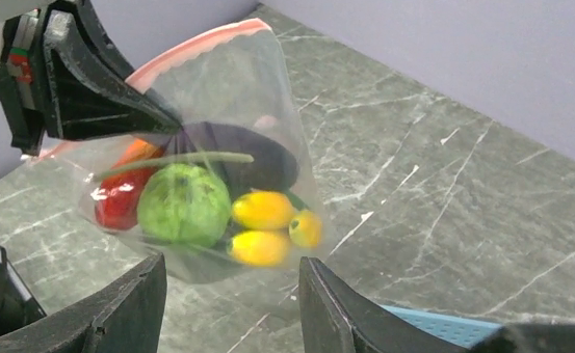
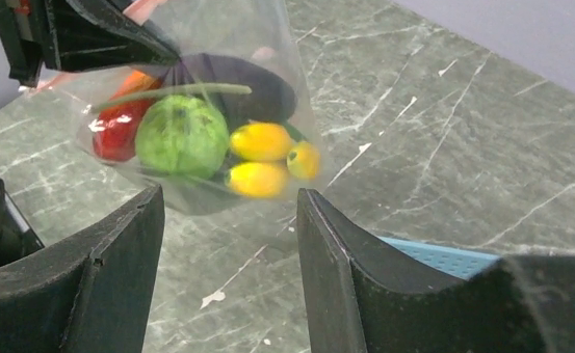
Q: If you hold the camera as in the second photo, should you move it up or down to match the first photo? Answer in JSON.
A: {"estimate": "up"}
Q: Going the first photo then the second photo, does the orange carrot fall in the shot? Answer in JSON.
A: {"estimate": "no"}
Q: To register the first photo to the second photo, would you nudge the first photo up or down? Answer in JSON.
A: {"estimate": "up"}
